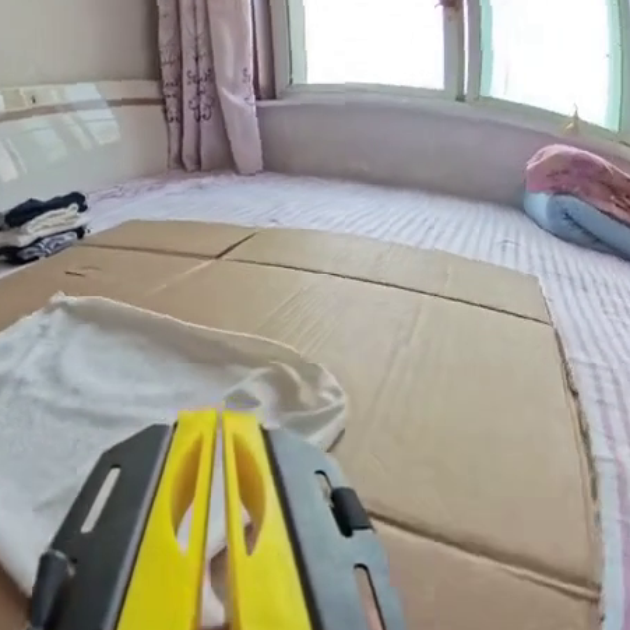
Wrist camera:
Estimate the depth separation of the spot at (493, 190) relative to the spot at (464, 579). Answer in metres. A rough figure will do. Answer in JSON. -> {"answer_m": 2.0}
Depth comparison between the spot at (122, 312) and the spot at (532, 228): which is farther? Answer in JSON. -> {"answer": "spot at (532, 228)"}
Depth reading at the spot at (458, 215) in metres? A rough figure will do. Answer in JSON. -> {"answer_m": 1.8}
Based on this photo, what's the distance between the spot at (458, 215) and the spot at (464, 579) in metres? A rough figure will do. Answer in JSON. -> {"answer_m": 1.7}
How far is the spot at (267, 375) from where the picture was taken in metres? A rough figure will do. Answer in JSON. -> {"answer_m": 0.5}
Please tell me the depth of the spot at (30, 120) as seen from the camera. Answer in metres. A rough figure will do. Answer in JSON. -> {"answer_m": 1.7}
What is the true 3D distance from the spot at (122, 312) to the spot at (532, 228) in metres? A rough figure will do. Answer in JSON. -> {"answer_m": 1.9}
